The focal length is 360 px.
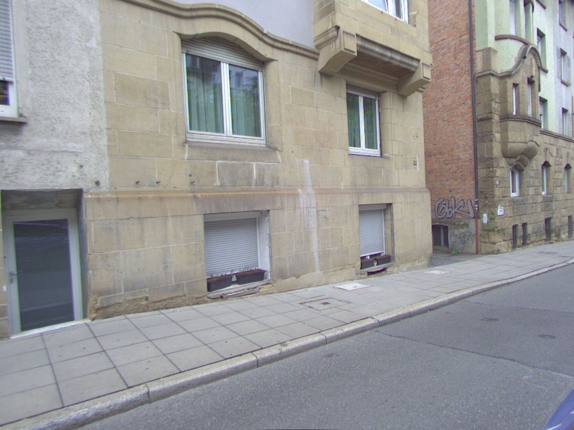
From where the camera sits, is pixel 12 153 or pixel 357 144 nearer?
pixel 12 153

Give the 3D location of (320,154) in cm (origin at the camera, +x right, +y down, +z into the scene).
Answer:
(78, -132, 811)

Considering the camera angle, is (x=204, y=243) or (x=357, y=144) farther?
(x=357, y=144)

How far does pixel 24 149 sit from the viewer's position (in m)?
4.79

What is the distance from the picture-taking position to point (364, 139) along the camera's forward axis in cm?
946

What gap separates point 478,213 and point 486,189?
101 cm

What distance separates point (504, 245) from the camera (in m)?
14.2

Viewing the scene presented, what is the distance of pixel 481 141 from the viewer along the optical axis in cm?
1414

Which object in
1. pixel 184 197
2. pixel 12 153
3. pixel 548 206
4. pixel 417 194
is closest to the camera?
pixel 12 153

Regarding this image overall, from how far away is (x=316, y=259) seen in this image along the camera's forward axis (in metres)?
7.86

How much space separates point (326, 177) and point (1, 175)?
5.78m

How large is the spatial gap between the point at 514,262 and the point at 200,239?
34.4ft

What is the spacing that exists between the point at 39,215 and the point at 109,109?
1867 mm

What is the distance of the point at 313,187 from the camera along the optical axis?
26.0ft

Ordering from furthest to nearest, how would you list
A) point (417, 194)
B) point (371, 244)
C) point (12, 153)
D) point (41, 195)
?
point (417, 194), point (371, 244), point (41, 195), point (12, 153)

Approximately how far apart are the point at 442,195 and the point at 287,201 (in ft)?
35.6

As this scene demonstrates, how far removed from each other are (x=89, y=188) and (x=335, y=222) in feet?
16.5

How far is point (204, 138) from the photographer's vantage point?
6633 mm

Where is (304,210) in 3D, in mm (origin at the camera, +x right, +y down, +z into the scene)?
(373, -94, 7647)

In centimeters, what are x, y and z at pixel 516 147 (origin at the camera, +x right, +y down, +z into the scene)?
(941, -266, 1421)

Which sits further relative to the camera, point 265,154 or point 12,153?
point 265,154

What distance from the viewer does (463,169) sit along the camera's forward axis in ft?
48.7

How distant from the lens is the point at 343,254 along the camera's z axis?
8386 mm
